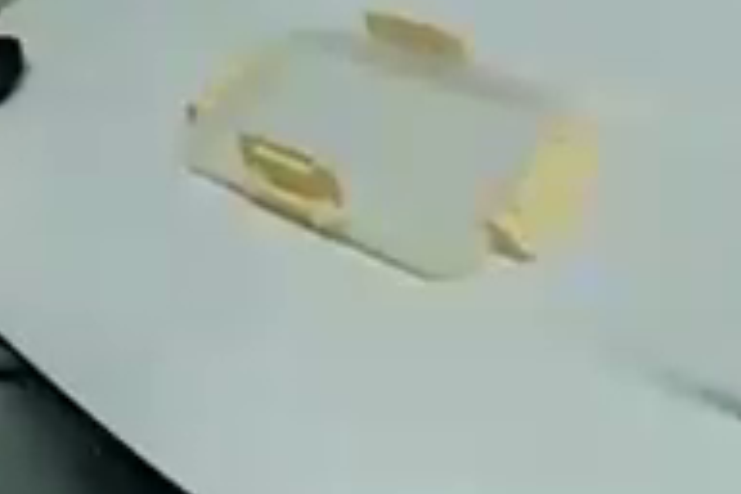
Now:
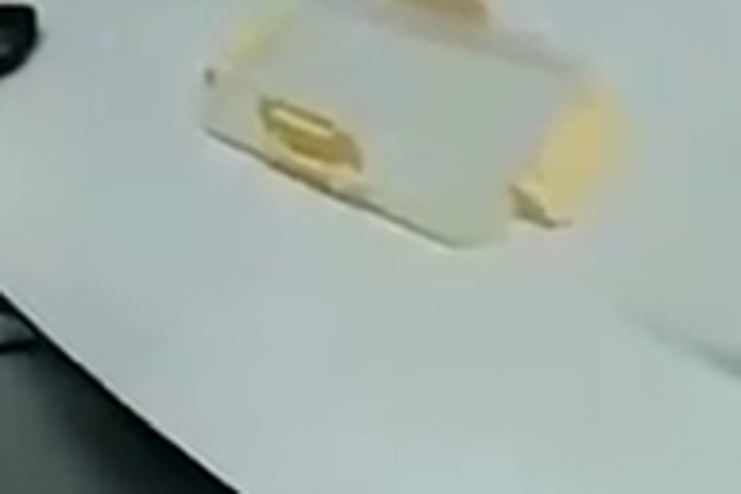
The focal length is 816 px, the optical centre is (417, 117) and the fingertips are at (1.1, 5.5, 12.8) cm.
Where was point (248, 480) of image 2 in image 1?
out of view
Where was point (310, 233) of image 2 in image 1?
[289, 267]
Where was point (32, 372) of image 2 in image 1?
[19, 400]
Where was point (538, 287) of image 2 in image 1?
[513, 321]
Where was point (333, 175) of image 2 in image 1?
[314, 210]
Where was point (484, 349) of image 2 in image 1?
[461, 381]
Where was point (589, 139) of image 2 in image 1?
[563, 174]
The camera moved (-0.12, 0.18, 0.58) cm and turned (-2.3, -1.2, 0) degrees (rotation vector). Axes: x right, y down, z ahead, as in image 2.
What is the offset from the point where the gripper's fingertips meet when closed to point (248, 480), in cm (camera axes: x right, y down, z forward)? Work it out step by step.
In image 1: out of view, so can't triangulate
Depth ≈ 25.3 cm
Right of the camera ≈ -5.7 cm
Down from the camera ≈ 12.3 cm
Offset = (right, down, depth) − fingertips = (-5.7, 12.3, 25.3) − (1.1, 5.5, 12.8) = (-6.8, 6.8, 12.5) cm
Is that point where the fingertips would close? no
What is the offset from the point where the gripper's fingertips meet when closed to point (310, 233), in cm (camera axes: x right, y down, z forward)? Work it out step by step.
In image 1: (289, 267)
Lens distortion: small
With the camera's turn undone = (289, 267) rotated by (2.3, 1.2, 0) degrees = (307, 233)
Shift in x = 307 − 310 = -3 px, too small to triangulate
Depth ≈ 32.6 cm
Right of the camera = (x − centre x) × depth / focal length = (310 − 417) × 32.6 / 816 = -4.3 cm
Down from the camera = (y − centre y) × depth / focal length = (233 − 117) × 32.6 / 816 = 4.6 cm
Offset = (right, down, depth) − fingertips = (-4.3, 4.6, 32.6) − (1.1, 5.5, 12.8) = (-5.4, -0.9, 19.8) cm
Is that point where the fingertips would close? no
